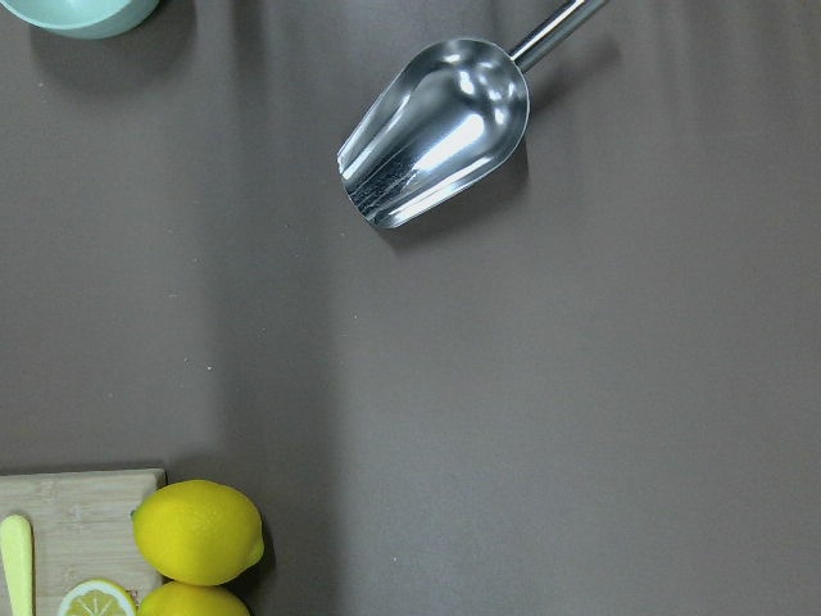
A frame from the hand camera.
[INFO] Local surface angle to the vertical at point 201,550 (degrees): 80°
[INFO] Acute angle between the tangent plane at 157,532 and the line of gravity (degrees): 78°
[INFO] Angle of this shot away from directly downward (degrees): 4°
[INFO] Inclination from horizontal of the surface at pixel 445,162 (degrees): 5°
